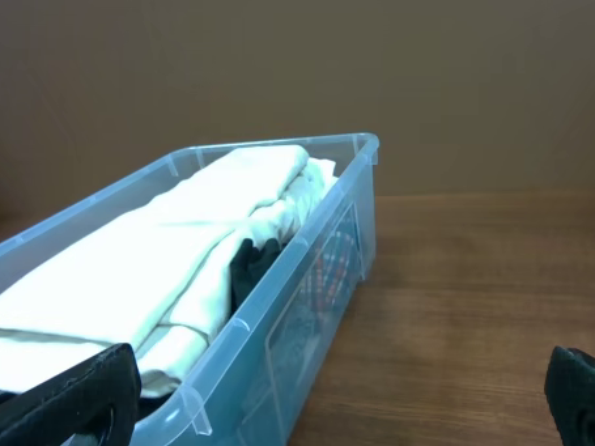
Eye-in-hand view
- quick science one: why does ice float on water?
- Ice is less dense than liquid water, so it floats.
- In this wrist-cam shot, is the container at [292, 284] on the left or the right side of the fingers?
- Left.
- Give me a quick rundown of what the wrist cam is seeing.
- A clear plastic bin holding folded white fabric and some darker cloth sits on the left side of a brown wood-look surface. The right side of the surface is empty, with a plain brown backdrop behind. Dark gripper fingers poke in at the lower left and right edges.
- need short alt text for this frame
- Open clear bin of folded white cloth
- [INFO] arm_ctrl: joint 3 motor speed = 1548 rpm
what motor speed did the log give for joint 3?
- 1548 rpm
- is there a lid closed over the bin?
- No, the top of the bin is open.
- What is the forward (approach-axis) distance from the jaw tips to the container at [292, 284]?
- 14.1 cm.
